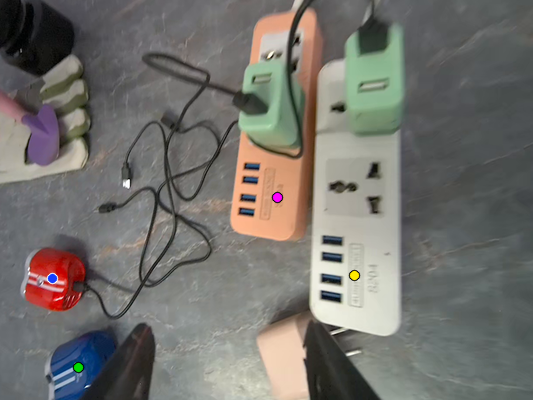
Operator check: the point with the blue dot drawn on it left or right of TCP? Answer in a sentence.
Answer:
For the point with the blue dot drawn on it, it's left.
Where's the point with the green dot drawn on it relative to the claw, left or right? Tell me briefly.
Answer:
Left!
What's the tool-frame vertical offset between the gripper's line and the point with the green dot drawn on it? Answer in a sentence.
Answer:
It's 17.0 centimeters down.
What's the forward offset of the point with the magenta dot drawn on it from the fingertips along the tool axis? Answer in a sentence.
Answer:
The point with the magenta dot drawn on it is 11.5 centimeters ahead.
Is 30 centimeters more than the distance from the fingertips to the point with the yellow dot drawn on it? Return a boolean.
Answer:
True
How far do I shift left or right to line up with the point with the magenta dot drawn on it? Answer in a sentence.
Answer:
It's 3.4 centimeters right.
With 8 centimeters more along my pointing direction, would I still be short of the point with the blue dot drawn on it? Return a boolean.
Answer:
True
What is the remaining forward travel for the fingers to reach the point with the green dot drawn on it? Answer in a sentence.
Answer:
The point with the green dot drawn on it: 9.8 centimeters.
